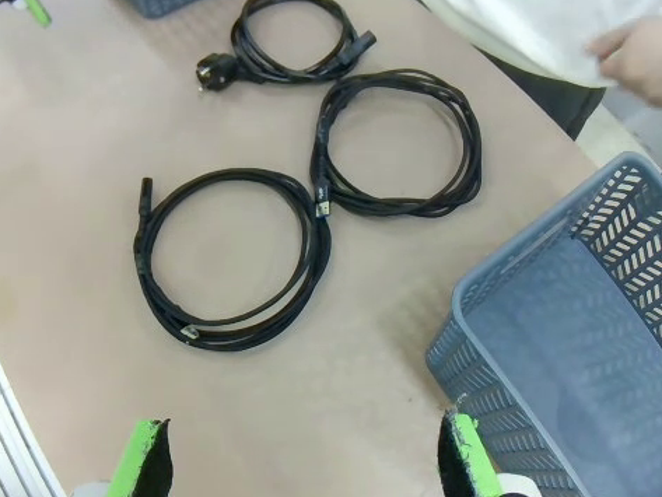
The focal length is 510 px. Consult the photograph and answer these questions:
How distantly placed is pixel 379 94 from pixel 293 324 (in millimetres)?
259

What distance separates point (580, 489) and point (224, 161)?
0.398m

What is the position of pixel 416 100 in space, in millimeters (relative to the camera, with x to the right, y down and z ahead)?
(90, -156, 511)

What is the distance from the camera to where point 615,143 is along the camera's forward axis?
1.637 m

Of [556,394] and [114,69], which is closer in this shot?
[556,394]

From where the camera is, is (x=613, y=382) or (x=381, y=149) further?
(x=381, y=149)

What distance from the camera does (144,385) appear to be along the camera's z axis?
0.378 meters

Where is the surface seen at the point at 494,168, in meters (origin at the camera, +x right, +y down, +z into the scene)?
(0.162, -0.080, 0.481)

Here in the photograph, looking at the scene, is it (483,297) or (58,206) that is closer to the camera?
(483,297)

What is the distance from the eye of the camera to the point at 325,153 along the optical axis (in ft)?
1.502

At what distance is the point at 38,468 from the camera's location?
1.518ft

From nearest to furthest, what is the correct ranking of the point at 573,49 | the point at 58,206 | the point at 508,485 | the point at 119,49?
the point at 508,485
the point at 58,206
the point at 573,49
the point at 119,49

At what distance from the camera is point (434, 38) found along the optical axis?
1.818ft

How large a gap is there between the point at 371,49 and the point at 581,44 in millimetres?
236

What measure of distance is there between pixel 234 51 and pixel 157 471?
50.3cm

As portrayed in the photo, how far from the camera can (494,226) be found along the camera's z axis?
454 millimetres

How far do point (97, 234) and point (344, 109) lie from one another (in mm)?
270

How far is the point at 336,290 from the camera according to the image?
0.420 m

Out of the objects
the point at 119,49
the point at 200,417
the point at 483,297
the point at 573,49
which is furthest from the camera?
the point at 119,49

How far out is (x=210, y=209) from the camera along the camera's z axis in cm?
44.6

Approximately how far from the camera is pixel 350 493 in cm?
35.3

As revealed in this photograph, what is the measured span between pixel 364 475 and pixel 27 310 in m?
0.327

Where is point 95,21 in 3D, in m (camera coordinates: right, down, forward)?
(-0.294, -0.295, 0.552)
